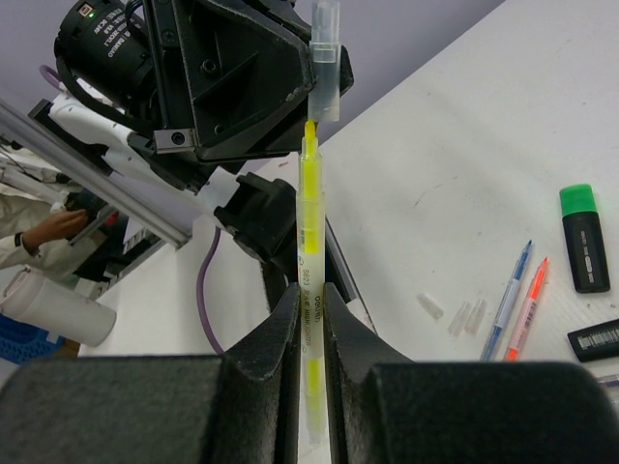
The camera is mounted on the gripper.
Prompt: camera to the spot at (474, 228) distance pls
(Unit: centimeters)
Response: About 40.9 centimeters.

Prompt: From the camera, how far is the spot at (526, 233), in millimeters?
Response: About 371 millimeters.

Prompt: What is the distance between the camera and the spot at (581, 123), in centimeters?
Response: About 40.3 centimeters.

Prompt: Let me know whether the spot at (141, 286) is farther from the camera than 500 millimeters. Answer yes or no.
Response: Yes.

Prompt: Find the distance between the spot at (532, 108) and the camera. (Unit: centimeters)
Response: About 45.2 centimeters.

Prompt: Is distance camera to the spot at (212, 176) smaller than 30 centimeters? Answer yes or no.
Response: No.

